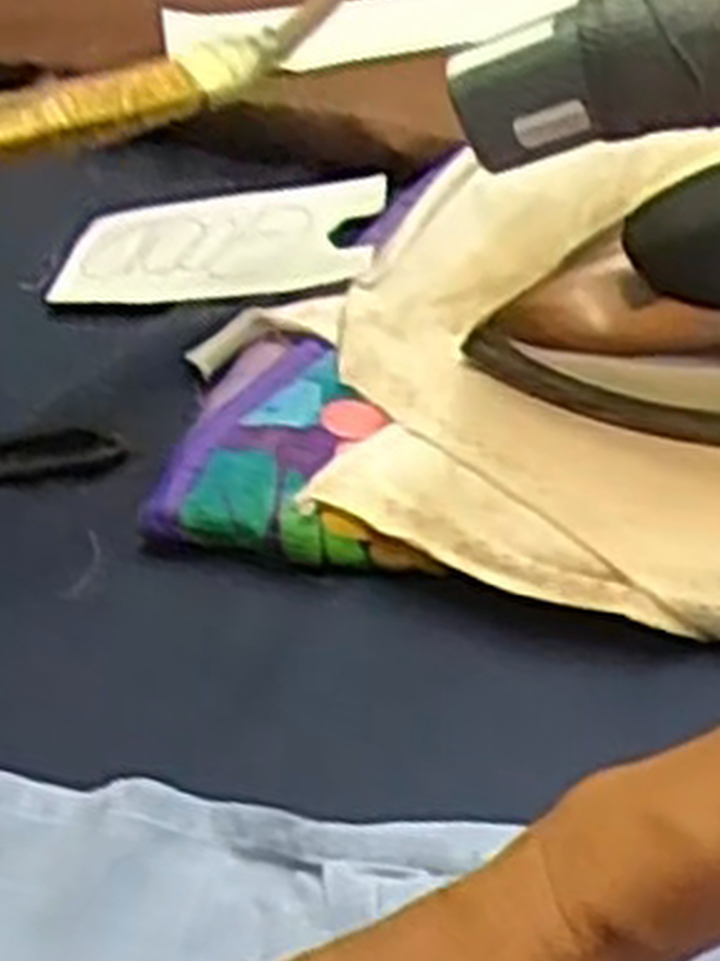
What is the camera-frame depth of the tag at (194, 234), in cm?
65.8
